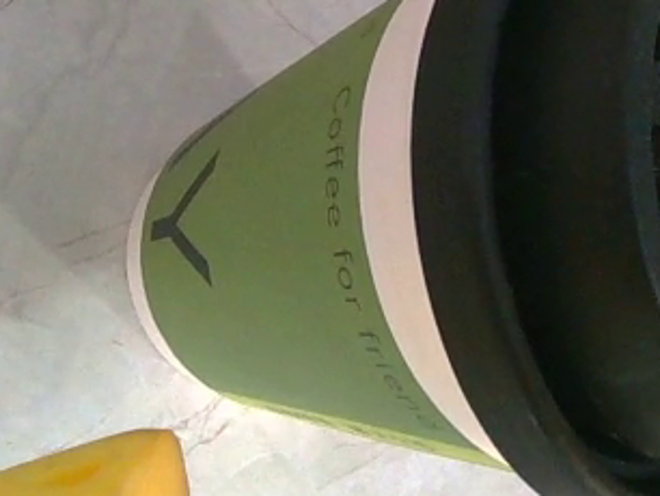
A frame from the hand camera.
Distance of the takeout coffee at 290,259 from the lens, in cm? 12.0 cm
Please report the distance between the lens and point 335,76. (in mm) 116 mm
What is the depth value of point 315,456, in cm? 20.8 cm
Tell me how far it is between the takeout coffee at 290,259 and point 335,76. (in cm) 2.6 cm
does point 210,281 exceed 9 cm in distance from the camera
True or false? true
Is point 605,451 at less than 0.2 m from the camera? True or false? true
